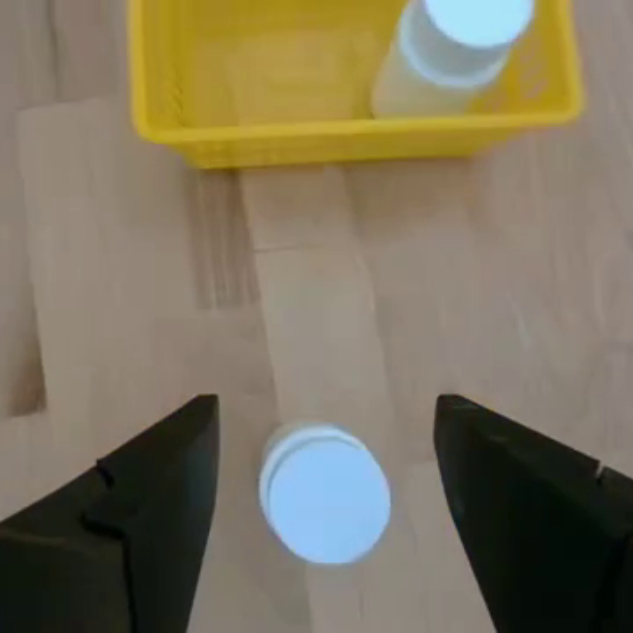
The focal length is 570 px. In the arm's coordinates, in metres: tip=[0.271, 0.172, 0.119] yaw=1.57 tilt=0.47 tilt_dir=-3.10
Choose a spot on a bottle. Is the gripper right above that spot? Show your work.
Bottle: pixel (456, 34)
Spot straight below the gripper: (303, 398)
Error right in the picture ≈ 0.047 m
Error up in the picture ≈ 0.117 m
Picture right, in the arm's axes = (cos(yaw), sin(yaw)) = (cos(1.57), sin(1.57)) = (0.001, 1.000)
Picture up, in the arm's axes = (-sin(yaw), cos(yaw)) = (-1.000, 0.001)
Move = error right · picture right + error up · picture up = 0.047 · (0.001, 1.000) + 0.117 · (-1.000, 0.001) = (-0.117, 0.047) m
Goal = tip + move = (0.271, 0.172) + (-0.117, 0.047) = (0.154, 0.219) m
Distance to move = √((-0.117)² + 0.047²) = 0.126 m
Lined up (within 0.02 m)? 0.126 ≥ 0.02, so no
